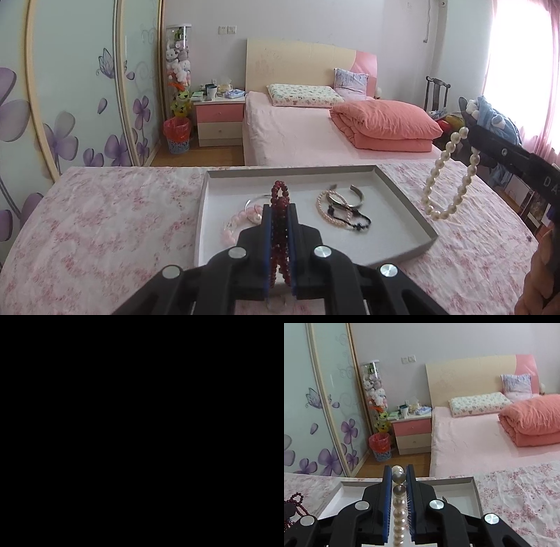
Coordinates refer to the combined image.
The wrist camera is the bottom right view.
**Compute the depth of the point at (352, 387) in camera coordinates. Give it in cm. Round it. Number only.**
201

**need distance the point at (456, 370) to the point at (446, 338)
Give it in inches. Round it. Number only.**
17

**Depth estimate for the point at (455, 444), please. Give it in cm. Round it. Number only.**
128

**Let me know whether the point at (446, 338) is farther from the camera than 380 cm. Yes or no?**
no

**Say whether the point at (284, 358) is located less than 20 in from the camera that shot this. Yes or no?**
no

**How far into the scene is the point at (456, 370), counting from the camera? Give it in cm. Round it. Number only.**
203

